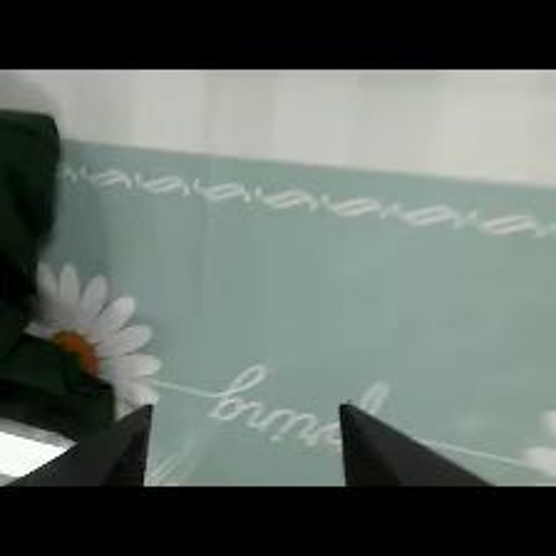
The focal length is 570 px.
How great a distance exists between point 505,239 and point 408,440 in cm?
14.7

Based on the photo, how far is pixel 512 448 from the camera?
0.279m

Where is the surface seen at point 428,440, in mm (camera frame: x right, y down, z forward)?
(95, 67, 291)

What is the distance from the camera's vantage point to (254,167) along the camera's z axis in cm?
29.9

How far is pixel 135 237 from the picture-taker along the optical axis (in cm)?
32.7

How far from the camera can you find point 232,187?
304 millimetres

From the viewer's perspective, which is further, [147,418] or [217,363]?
[217,363]

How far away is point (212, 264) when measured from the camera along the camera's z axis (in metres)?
0.314

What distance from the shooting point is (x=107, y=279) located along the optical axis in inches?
13.28

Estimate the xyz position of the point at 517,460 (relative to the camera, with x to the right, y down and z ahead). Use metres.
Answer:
(0.135, 0.074, 0.279)

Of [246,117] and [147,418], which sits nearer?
[147,418]

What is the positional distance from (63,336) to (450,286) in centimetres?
22.6

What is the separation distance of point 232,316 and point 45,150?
14.2cm

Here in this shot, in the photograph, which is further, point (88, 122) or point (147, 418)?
point (88, 122)

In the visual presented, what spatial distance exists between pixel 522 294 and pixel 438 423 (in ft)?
0.247

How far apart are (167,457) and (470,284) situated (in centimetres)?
19.9

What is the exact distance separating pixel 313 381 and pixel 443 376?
65 millimetres

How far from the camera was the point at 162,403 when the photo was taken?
341 millimetres

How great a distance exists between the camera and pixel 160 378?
1.109ft

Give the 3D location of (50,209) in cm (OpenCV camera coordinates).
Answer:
(-11.2, -5.9, 33.7)

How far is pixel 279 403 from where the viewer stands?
0.315 meters
